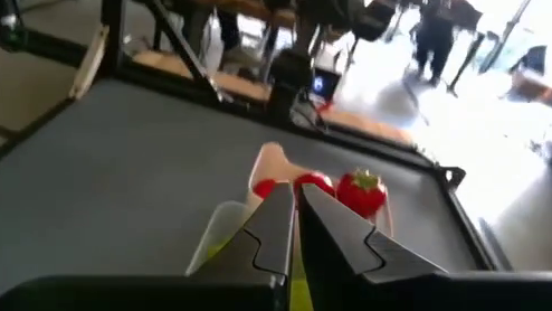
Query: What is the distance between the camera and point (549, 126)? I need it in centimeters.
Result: It's roughly 402.7 cm from the lens.
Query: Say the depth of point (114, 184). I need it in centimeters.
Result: The camera is 51.1 cm from point (114, 184).
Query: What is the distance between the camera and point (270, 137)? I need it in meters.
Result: 0.745 m or so.
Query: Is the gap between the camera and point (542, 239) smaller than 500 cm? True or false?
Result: true
